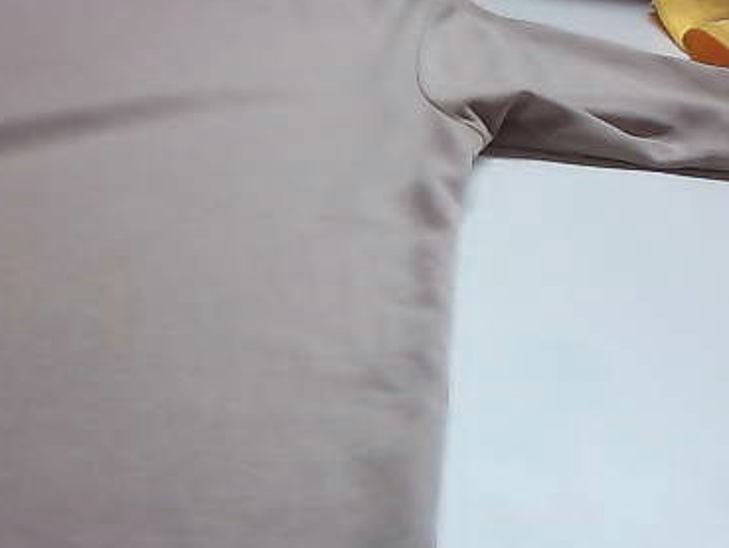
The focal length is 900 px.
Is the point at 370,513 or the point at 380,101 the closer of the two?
the point at 370,513

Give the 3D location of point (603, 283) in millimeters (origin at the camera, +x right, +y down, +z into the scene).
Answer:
(101, 4, 372)

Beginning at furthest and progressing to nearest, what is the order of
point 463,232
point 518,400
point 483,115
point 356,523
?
1. point 483,115
2. point 463,232
3. point 518,400
4. point 356,523

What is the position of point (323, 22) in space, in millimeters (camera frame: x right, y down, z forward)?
(-25, -156, 585)

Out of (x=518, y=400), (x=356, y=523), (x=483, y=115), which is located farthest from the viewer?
(x=483, y=115)

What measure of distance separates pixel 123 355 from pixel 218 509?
7.6cm

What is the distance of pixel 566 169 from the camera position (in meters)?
0.455

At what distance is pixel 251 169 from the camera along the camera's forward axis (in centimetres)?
42.3

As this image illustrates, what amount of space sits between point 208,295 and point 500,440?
0.124m

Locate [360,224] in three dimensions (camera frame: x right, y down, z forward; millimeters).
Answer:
(-2, -21, 393)

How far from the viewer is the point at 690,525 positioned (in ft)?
0.872

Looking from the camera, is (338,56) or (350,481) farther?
(338,56)

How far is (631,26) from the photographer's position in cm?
64.9

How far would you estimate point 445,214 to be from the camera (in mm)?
406

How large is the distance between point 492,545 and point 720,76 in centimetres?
39.2

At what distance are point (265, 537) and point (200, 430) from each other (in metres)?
0.047

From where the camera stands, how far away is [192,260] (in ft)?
1.179

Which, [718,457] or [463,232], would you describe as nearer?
[718,457]

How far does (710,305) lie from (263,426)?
0.645 ft

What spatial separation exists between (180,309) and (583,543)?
0.166 metres

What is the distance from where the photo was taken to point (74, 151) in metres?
0.419

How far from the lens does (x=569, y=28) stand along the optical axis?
0.629 m

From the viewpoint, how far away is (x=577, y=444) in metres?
0.292
